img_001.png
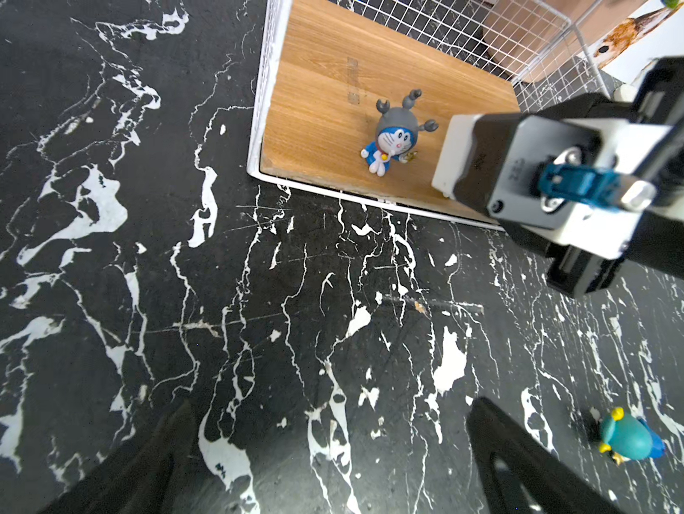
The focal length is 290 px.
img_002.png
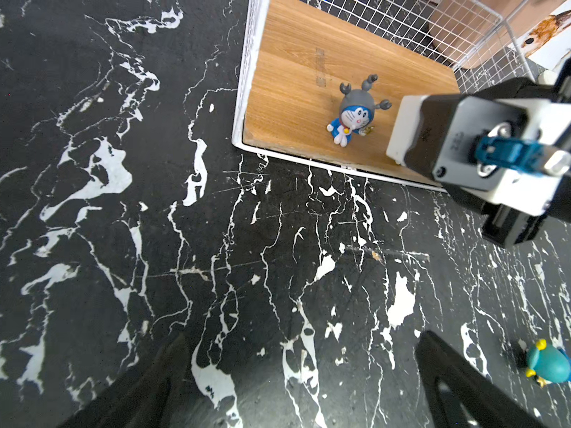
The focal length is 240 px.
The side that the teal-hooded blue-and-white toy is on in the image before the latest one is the right.
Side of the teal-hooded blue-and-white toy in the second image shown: right.
